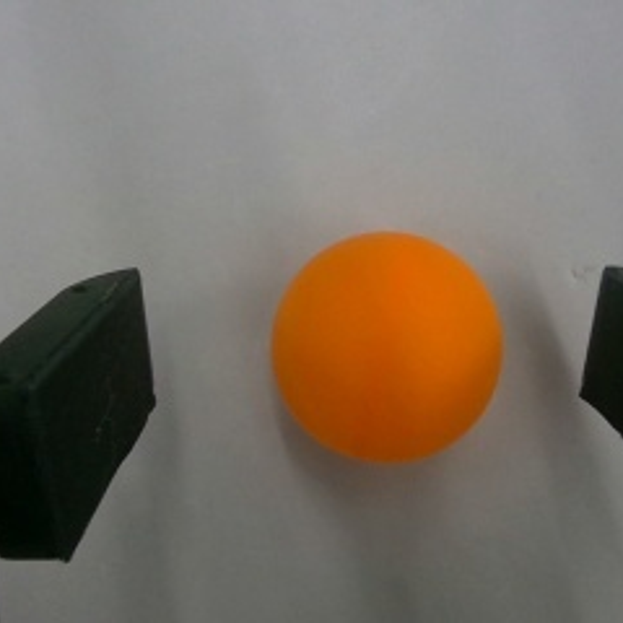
### Could you tell me the width of the orange ball at (385, 346) in centimetres?
3.9 centimeters.

### Let me know the depth of the orange ball at (385, 346). (in centimetres)
8.7 centimeters.

